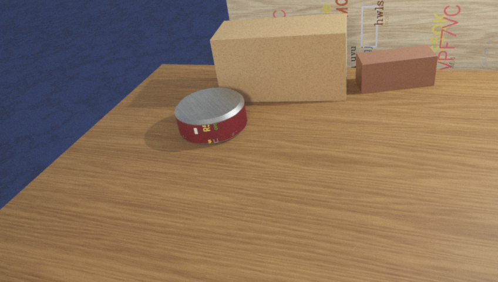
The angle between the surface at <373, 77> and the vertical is 0 degrees.
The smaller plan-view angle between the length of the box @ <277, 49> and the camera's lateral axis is 12 degrees.
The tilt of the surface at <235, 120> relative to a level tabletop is 90 degrees.
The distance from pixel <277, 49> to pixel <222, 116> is 4.4 inches.
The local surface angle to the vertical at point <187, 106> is 90 degrees.
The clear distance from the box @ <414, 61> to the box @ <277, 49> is 0.5 inches.
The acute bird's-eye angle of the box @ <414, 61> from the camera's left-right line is 0 degrees.
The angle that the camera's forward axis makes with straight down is 56 degrees.
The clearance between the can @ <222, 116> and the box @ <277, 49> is 0.7 inches.
